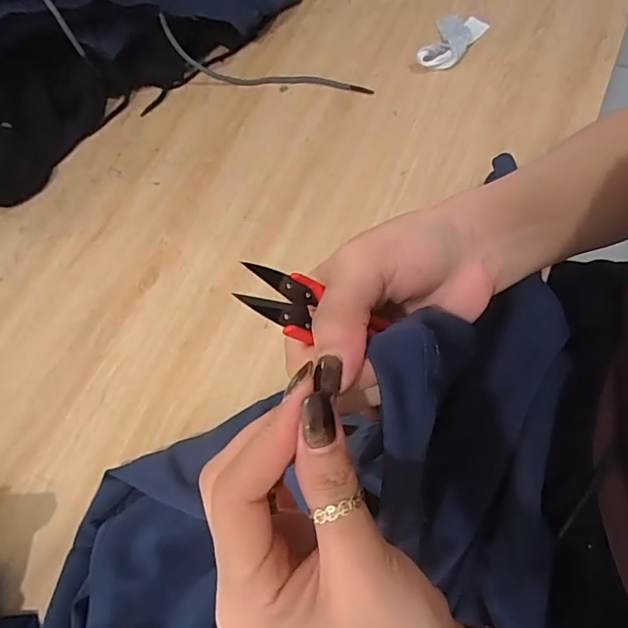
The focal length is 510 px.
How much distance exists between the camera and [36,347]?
50.9 centimetres

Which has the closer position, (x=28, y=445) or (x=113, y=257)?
(x=28, y=445)

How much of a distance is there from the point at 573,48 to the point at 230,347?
1.620 feet

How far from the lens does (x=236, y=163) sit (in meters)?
0.56

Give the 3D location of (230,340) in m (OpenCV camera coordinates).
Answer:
(-0.074, 0.024, 0.477)

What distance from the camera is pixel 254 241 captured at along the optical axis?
518 millimetres

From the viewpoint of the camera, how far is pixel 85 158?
594mm

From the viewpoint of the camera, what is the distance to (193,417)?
45.4 centimetres

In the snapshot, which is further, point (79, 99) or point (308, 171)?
point (79, 99)

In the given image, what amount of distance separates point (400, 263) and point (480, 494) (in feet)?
0.79

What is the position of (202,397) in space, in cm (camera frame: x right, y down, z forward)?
(-9.6, 7.4, 46.0)

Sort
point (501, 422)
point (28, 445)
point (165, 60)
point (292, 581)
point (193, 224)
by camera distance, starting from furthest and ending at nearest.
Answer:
1. point (165, 60)
2. point (193, 224)
3. point (28, 445)
4. point (501, 422)
5. point (292, 581)

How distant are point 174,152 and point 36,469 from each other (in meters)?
0.34

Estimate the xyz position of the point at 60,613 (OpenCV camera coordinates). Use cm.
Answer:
(-17.7, 21.2, 38.1)

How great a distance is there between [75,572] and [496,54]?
63.4cm

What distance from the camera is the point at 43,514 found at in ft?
1.47

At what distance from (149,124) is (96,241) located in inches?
6.09

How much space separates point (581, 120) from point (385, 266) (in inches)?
17.61

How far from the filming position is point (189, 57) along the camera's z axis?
1.983ft

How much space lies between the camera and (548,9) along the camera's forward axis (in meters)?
0.58

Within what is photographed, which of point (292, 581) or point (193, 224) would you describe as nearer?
point (292, 581)

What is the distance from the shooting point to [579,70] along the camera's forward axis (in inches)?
21.29

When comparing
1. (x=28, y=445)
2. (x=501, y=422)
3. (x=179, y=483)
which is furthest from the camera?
(x=28, y=445)
